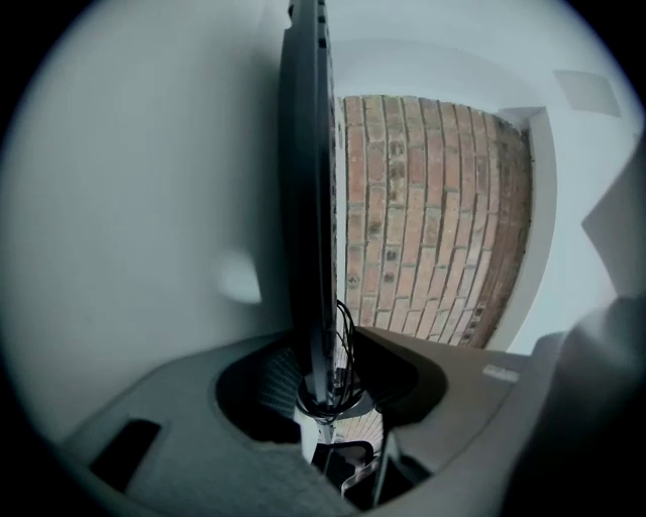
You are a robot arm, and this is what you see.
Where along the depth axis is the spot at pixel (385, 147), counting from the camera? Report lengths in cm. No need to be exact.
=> Approximately 39 centimetres
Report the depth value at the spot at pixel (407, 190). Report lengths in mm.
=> Approximately 422 millimetres
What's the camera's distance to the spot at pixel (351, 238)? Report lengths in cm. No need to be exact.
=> Approximately 51 centimetres
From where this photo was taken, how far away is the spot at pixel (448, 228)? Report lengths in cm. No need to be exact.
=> Approximately 42 centimetres
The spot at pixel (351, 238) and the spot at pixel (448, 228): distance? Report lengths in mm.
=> Approximately 335 millimetres
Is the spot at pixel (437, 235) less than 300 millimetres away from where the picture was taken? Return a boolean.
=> False
